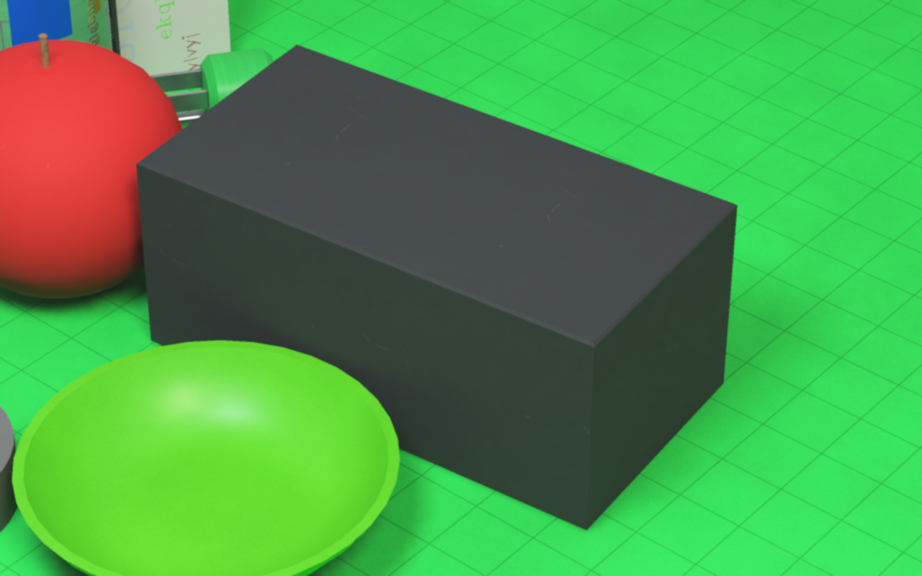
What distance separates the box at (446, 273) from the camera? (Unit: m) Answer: 0.724 m.
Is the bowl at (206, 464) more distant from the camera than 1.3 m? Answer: No.
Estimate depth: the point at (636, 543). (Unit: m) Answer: 0.735 m.
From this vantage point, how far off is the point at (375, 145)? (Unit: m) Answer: 0.773 m.
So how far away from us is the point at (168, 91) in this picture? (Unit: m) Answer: 0.886 m.
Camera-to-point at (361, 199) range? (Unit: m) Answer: 0.752 m.
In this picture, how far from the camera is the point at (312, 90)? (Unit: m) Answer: 0.796 m.
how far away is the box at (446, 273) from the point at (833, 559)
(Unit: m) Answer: 0.130 m.
